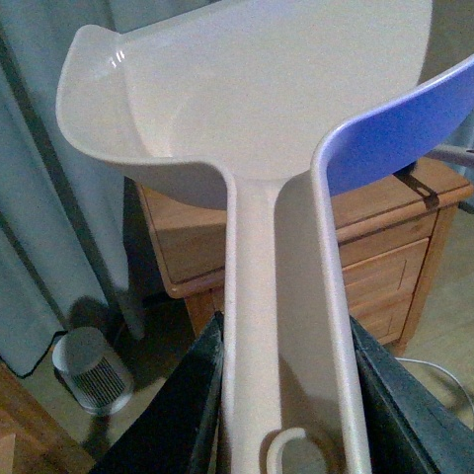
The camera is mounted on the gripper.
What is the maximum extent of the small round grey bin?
0.212 meters
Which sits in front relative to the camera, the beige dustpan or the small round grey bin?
The beige dustpan
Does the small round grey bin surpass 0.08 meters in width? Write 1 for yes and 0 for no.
1
